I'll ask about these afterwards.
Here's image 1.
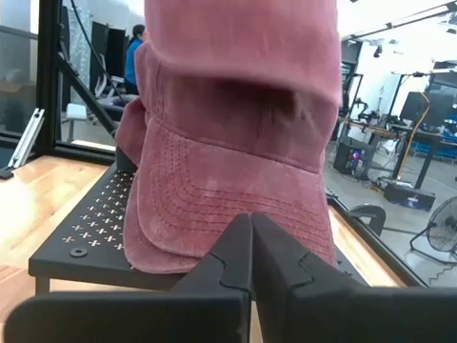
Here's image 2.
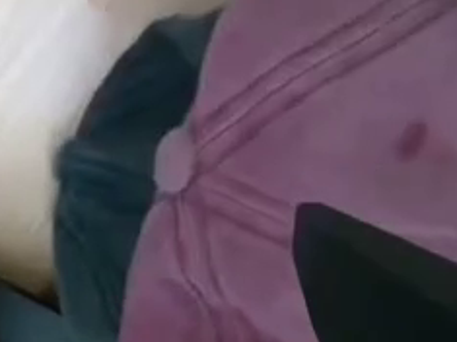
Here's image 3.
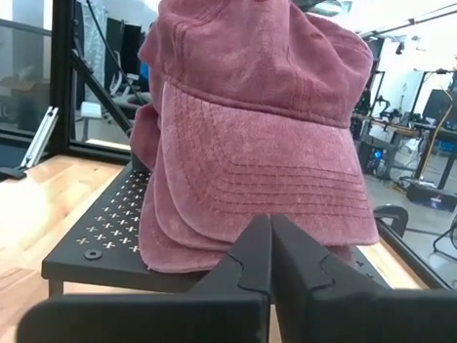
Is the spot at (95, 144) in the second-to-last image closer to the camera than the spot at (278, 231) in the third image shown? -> no
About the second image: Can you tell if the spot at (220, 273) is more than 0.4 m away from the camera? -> no
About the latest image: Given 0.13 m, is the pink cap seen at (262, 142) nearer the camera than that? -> no
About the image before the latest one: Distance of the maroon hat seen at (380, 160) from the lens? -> 0.17 m
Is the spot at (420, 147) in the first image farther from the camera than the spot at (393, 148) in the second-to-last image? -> yes
